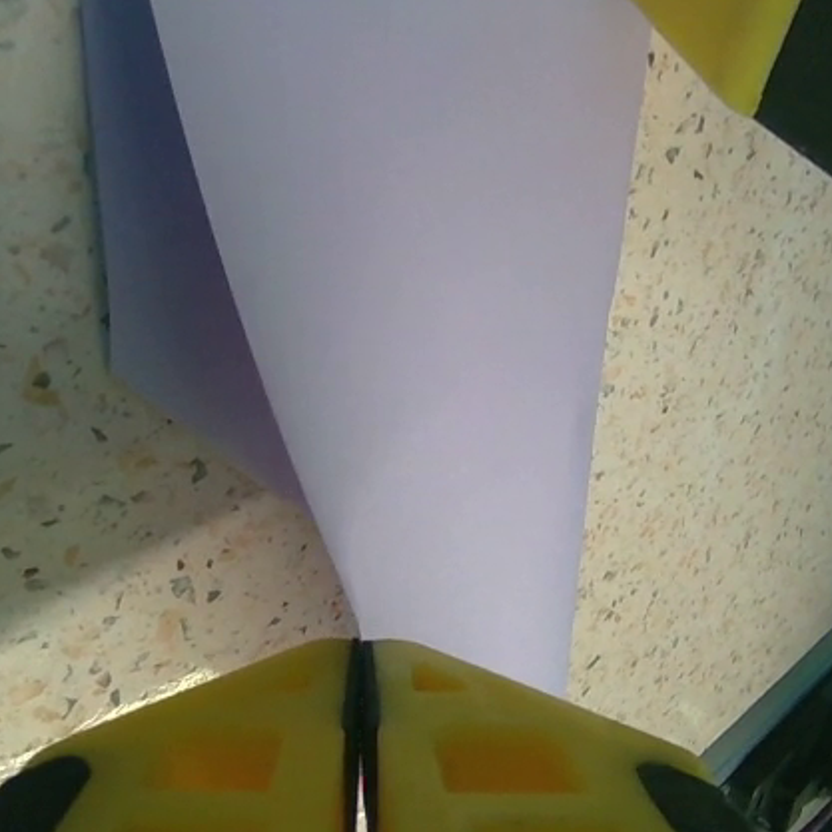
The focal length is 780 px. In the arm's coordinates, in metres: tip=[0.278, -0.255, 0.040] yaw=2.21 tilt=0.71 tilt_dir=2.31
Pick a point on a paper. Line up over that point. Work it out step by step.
Paper: pixel (406, 88)
Where the gripper would land: (231, 563)
Error right in the picture ≈ 0.032 m
Error up in the picture ≈ 0.065 m
Picture right, in the arm's axes = (cos(yaw), sin(yaw)) = (cos(2.21), sin(2.21)) = (-0.597, 0.803)
Picture up, in the arm's axes = (-sin(yaw), cos(yaw)) = (-0.803, -0.597)
Move = error right × picture right + error up × picture up = 0.032 × (-0.597, 0.803) + 0.065 × (-0.803, -0.597) = (-0.071, -0.013) m
Goal = tip + move = (0.278, -0.255) + (-0.071, -0.013) = (0.207, -0.268) m
Distance to move = √((-0.071)² + (-0.013)²) = 0.072 m
Already lined up (within 0.02 m)? 0.072 ≥ 0.02, so no
